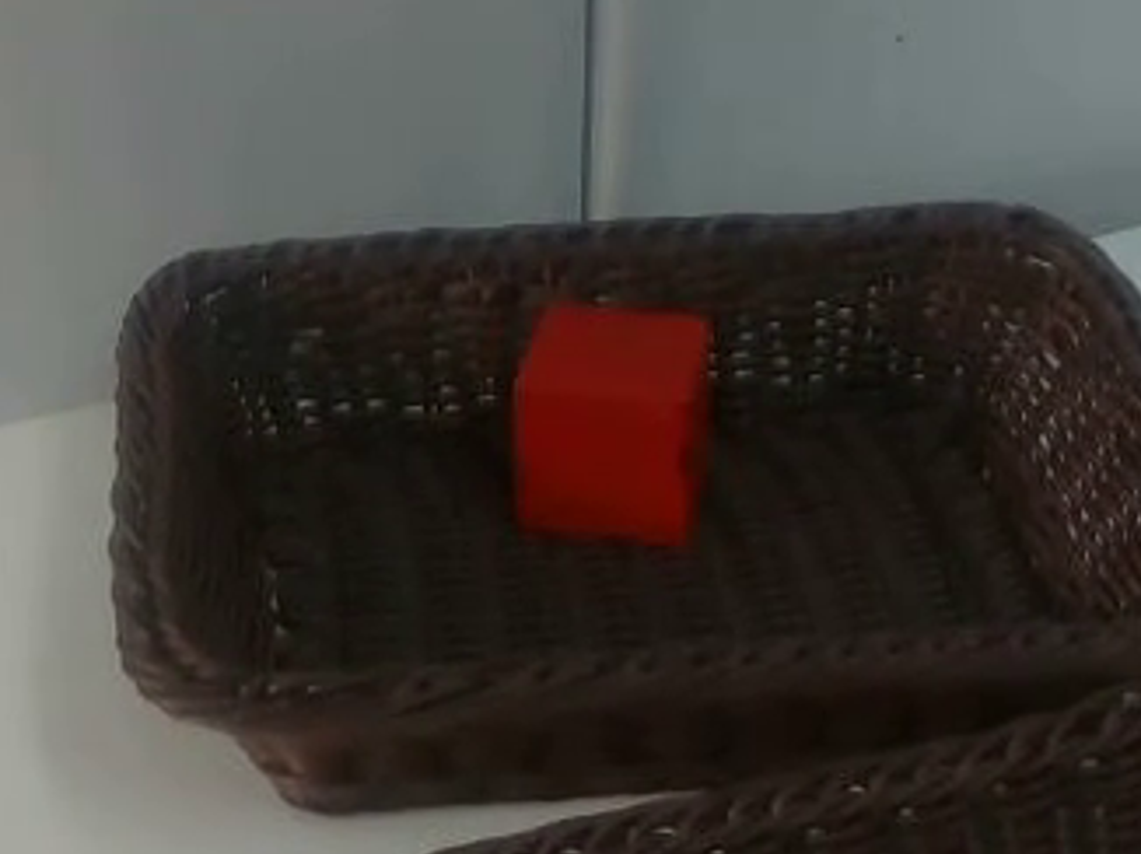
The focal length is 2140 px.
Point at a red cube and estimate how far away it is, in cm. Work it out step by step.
Position in the image: (614, 386)
Endpoints: (602, 533), (618, 310)
Size in pixels = sqrt((618 - 602)**2 + (533 - 310)**2) = 224 px
Actual size ~ 6.4 cm
Depth = focal length * actual size / size in pixels = 2140 * 6.4 / 224 = 61.1 cm
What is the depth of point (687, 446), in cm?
59.6
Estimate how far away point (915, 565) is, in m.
0.619
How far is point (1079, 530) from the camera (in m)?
0.610
